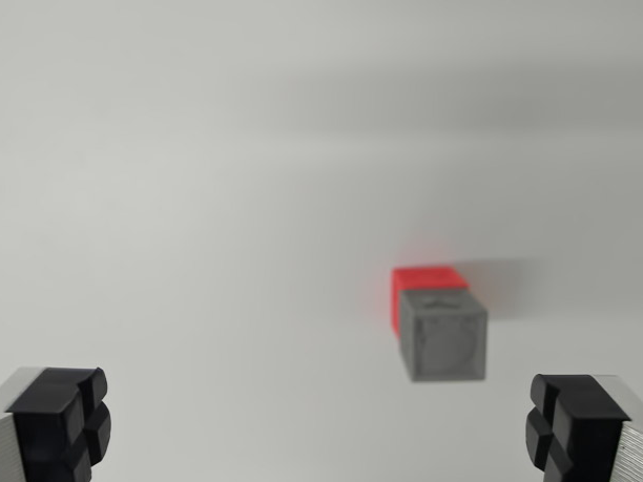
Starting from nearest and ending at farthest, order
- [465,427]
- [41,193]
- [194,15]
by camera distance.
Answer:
[194,15], [41,193], [465,427]

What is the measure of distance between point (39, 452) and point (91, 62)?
0.410 m

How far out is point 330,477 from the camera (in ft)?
1.706

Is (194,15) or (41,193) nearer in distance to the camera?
(194,15)

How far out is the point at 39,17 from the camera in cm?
42.5

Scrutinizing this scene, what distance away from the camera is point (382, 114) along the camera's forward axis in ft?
1.460

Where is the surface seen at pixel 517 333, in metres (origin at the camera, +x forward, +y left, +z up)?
(0.490, -0.181, -0.085)

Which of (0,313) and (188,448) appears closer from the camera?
(0,313)

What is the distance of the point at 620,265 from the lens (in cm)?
47.7

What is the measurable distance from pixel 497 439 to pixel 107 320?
0.383 metres

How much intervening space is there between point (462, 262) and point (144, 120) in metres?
0.298

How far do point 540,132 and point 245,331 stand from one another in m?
0.310

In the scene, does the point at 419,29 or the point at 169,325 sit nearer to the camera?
the point at 419,29

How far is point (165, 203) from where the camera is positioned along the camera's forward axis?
45.9 centimetres

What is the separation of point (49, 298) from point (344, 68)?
12.74 inches

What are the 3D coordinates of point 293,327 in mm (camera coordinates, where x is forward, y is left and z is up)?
(486, 25, -79)

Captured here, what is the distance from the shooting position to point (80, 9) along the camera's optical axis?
424mm

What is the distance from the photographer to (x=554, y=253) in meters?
0.474

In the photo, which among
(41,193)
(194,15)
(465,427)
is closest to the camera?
(194,15)

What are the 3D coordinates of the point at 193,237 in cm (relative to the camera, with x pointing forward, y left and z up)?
(46.6, 11.1, 0.3)

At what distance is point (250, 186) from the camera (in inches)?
17.98

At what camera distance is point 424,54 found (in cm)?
43.5

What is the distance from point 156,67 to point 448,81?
0.238 m
